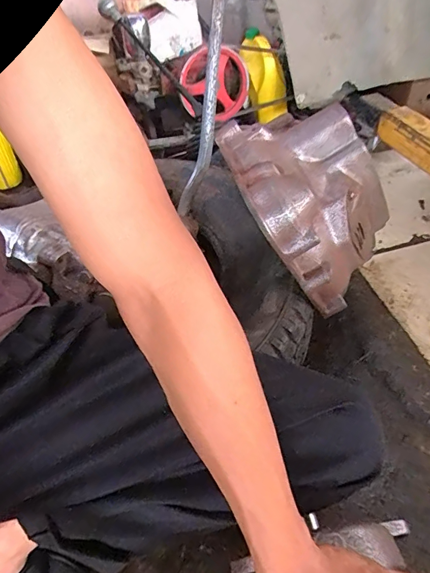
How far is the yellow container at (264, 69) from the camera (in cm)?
117.0
